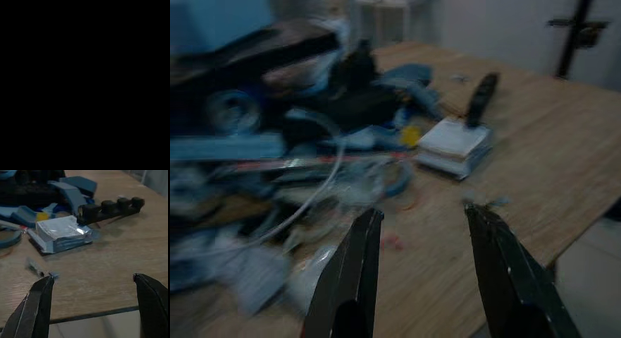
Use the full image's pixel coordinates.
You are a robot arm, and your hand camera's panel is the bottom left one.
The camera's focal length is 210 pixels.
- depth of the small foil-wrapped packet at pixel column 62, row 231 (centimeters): 32
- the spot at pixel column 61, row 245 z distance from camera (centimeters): 31
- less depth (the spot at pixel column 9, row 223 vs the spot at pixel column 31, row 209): spot at pixel column 9, row 223
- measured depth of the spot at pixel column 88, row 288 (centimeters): 25
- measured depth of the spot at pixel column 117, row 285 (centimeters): 26
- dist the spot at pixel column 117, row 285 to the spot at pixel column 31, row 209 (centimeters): 23
